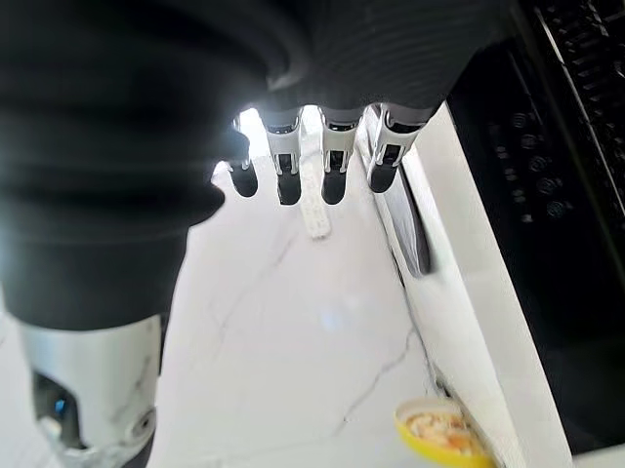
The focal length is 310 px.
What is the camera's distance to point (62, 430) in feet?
0.206

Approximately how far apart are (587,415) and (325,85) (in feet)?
1.469

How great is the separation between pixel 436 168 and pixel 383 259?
0.548 meters

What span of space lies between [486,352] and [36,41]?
1.280ft

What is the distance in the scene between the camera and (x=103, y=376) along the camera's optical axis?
63 mm

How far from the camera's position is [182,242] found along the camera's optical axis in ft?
0.223

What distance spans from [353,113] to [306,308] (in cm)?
82.3

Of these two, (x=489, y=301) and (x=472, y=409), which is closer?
(x=489, y=301)

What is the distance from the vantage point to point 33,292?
0.175 ft

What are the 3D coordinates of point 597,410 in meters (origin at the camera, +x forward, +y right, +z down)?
(0.321, 0.317, 0.171)

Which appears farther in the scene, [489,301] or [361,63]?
[489,301]

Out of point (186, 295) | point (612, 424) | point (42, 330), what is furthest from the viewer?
point (186, 295)

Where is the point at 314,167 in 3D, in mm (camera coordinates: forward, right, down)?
(904, 51, -242)

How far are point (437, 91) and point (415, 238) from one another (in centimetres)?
34.6

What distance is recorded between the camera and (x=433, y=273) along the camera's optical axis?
0.433 metres

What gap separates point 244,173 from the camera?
17.4 cm

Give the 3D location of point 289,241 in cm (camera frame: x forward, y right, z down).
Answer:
(92.0, -2.4, -2.4)

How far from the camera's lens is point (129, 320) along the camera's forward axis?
0.063 meters

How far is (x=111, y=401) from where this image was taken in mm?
65

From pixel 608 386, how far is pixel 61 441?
466 millimetres

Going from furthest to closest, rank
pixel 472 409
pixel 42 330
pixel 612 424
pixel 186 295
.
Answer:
pixel 186 295, pixel 472 409, pixel 612 424, pixel 42 330

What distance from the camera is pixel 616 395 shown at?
31.6 cm

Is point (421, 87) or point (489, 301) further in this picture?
point (489, 301)
